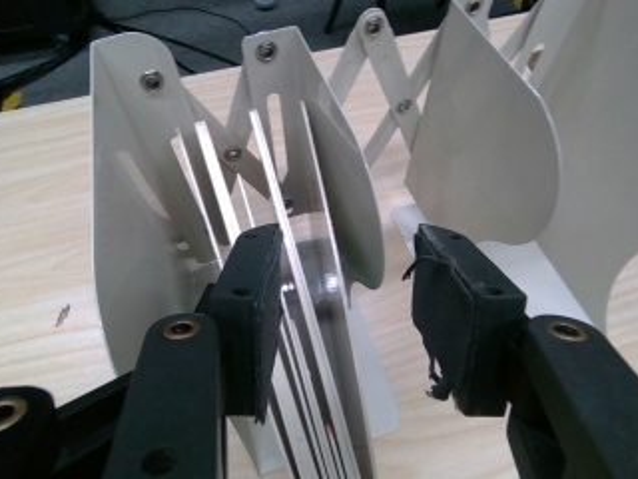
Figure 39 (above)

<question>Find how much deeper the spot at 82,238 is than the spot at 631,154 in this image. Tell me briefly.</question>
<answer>Roughly 3.9 in farther from the camera.</answer>
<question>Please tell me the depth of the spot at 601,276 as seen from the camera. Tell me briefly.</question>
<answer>Roughly 10.0 in from the viewpoint.</answer>
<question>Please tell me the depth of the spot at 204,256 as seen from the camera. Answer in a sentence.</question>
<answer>It's 11.4 in away.</answer>
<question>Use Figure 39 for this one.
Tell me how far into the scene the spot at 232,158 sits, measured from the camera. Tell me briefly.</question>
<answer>9.0 in, roughly.</answer>
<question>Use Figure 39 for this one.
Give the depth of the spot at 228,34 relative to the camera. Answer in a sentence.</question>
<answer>That's 52.1 in.</answer>
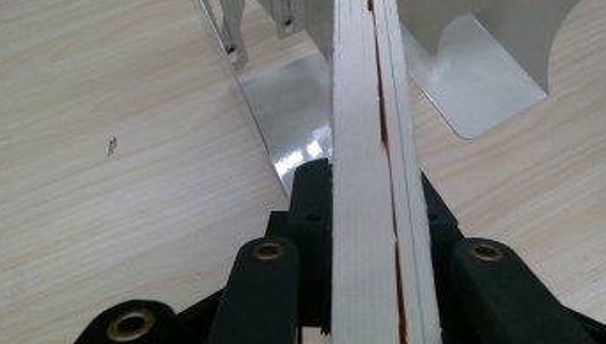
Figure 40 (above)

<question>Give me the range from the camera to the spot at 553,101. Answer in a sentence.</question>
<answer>Its depth is about 11.5 in.</answer>
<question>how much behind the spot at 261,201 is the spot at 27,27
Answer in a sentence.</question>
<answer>Depth difference is 3.3 in.</answer>
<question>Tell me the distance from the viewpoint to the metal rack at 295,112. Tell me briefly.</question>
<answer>Estimated at 12.0 in.</answer>
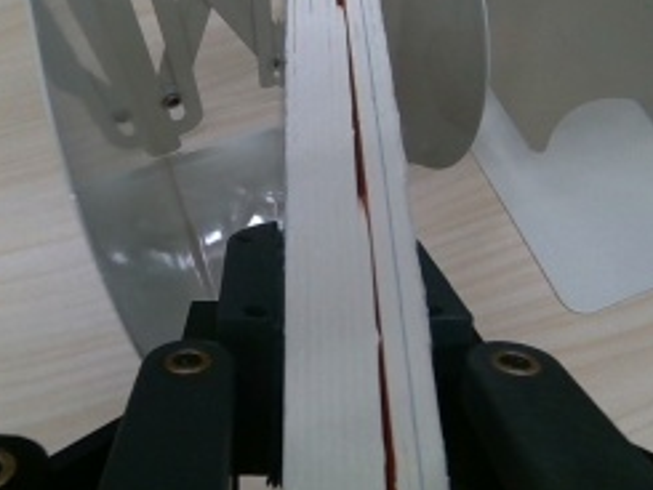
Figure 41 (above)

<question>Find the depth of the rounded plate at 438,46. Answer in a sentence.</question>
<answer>The camera is 5.6 in from the rounded plate at 438,46.</answer>
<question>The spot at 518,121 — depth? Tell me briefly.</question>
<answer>10.2 in from the camera.</answer>
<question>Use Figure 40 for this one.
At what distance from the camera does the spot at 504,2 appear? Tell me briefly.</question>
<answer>About 11.6 in from the camera.</answer>
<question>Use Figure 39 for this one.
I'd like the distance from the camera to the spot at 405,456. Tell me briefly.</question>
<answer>Maybe 9.3 in.</answer>
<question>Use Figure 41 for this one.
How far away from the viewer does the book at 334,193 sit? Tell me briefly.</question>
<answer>Roughly 3.3 in.</answer>
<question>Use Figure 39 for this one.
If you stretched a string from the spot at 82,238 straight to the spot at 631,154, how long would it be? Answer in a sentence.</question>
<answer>I get 13.5 in.</answer>
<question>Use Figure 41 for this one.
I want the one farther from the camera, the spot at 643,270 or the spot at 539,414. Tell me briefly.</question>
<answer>The spot at 643,270, I'd say.</answer>
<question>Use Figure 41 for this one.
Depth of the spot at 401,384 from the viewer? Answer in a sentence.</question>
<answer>It's about 2.8 in away.</answer>
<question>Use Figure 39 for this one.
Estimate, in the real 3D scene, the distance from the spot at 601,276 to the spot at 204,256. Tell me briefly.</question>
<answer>Straight line: 9.6 in.</answer>
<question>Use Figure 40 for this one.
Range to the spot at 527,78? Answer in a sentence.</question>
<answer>The camera is 11.9 in from the spot at 527,78.</answer>
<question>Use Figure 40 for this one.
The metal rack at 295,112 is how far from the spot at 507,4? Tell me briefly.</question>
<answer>Estimated: 7.4 in.</answer>
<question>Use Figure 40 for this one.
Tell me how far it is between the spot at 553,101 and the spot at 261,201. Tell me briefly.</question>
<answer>Somewhere around 9.5 in.</answer>
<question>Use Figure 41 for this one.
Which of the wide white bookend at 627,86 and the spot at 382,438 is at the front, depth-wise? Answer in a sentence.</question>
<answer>The closer one is the spot at 382,438.</answer>
